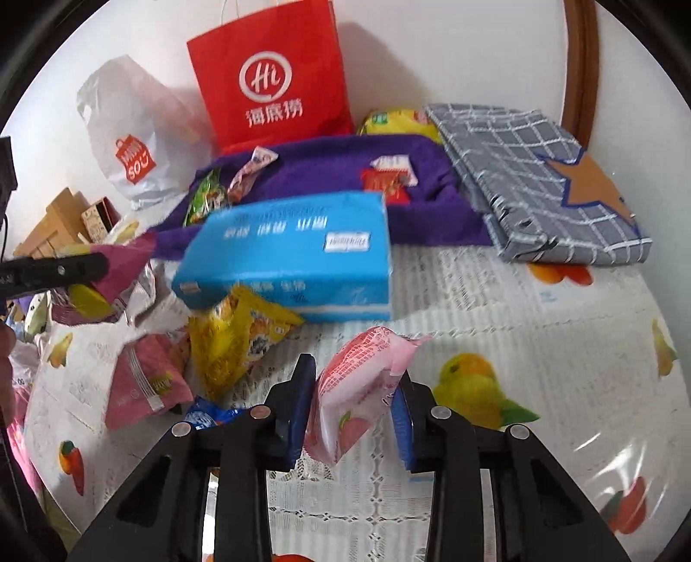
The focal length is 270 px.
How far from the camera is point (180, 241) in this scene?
0.24m

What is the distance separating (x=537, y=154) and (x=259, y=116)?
17.06 inches

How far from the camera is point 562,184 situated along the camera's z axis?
248mm

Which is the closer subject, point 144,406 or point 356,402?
point 356,402

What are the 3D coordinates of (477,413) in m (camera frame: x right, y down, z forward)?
(0.077, 0.072, 0.137)

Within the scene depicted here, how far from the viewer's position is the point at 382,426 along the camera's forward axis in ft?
0.46

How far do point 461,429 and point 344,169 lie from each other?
340 mm

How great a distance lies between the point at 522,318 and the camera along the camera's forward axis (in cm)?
17.3

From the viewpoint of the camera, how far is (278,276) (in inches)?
5.91

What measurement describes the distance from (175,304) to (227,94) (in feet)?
1.09

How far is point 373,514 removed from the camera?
0.11m

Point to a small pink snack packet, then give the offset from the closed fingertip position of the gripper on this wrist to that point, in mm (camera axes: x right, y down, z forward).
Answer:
[358, 389], offset (2, 0, -31)

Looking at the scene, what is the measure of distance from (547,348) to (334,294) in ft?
0.52

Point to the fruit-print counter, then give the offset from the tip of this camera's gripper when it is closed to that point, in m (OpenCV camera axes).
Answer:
(539, 346), offset (0.137, 0.001, 0.027)

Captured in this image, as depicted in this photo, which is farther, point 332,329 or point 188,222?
point 188,222

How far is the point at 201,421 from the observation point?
0.13 metres

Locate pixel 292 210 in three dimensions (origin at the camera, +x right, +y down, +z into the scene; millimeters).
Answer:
(-42, -60, 181)

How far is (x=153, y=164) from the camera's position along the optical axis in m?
0.33
